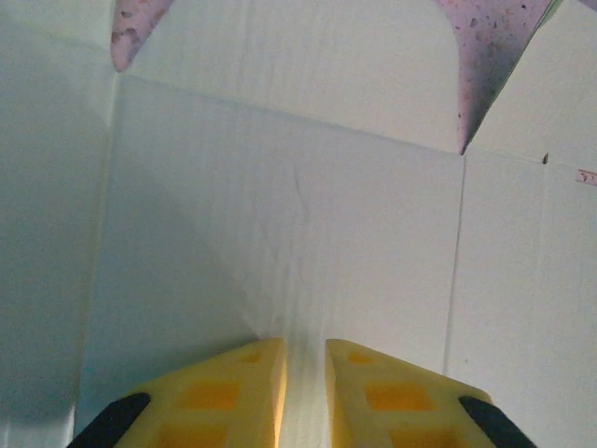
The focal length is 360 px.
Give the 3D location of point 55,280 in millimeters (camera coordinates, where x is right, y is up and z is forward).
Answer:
(-51, -12, 76)

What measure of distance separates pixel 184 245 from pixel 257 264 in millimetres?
19

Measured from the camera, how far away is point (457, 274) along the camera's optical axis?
11.8 centimetres

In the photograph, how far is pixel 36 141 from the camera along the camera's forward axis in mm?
74

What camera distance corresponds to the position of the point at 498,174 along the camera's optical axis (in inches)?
4.88

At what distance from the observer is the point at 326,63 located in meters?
0.099

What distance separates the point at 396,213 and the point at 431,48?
53 millimetres

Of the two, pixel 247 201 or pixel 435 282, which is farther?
pixel 435 282

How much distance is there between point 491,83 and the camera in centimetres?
12.2

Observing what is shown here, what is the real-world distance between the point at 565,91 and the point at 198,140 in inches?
4.58

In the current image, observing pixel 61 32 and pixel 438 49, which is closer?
pixel 61 32

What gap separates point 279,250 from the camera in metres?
0.095

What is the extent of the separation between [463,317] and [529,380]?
42 millimetres

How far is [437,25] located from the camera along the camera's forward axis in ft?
0.371

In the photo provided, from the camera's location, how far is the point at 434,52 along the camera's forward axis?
0.370 feet

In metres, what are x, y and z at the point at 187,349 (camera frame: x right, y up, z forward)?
(-0.026, -0.030, 0.086)
